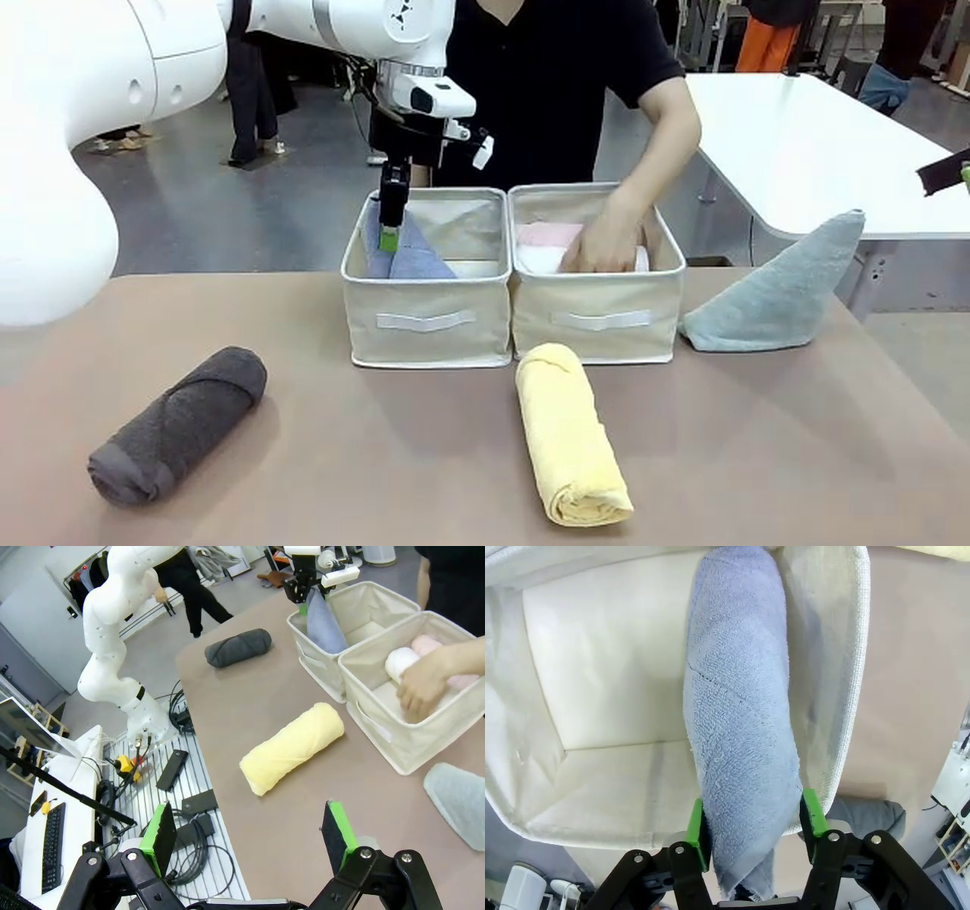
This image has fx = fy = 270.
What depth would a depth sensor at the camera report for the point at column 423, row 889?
around 68 millimeters
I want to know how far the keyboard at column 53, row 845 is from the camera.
around 842 millimeters
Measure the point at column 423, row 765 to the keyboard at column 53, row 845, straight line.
around 1224 millimeters
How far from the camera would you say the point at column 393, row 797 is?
around 439 millimeters
